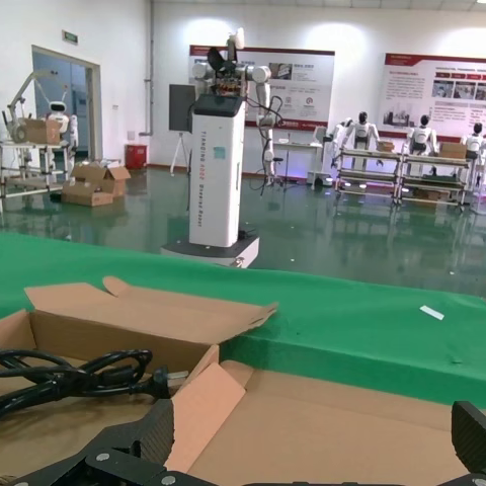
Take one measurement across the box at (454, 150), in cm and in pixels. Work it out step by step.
True size ~ 33.9 cm
Endpoints: (441, 149), (466, 151)
Size in pixels = sqrt((466 - 441)**2 + (151 - 149)**2) = 25 px
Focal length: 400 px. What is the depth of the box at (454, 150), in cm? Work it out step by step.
Distance = focal length * true size / size in pixels = 400 * 33.9 / 25 = 542.4 cm
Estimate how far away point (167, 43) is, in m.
6.621
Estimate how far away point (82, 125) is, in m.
6.059
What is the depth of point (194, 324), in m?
0.534
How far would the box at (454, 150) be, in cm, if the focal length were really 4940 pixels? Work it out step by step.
Distance = focal length * true size / size in pixels = 4940 * 33.9 / 25 = 6698.6 cm
